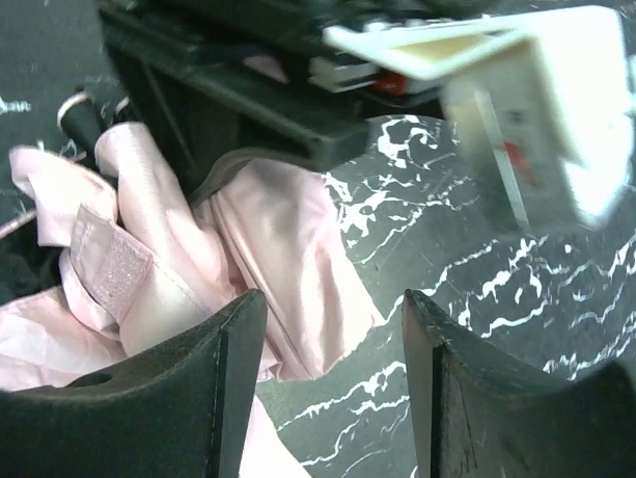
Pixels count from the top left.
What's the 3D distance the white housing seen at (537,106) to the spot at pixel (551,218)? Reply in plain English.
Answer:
The distance from the white housing seen at (537,106) to the spot at pixel (551,218) is 0.025 metres.
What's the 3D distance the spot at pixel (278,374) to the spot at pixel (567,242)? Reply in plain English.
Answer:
The distance from the spot at pixel (278,374) to the spot at pixel (567,242) is 0.261 metres.
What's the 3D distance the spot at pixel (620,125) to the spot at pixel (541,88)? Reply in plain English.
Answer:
The distance from the spot at pixel (620,125) to the spot at pixel (541,88) is 0.023 metres.
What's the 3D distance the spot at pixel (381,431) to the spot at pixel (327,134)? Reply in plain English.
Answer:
The distance from the spot at pixel (381,431) to the spot at pixel (327,134) is 0.202 metres.
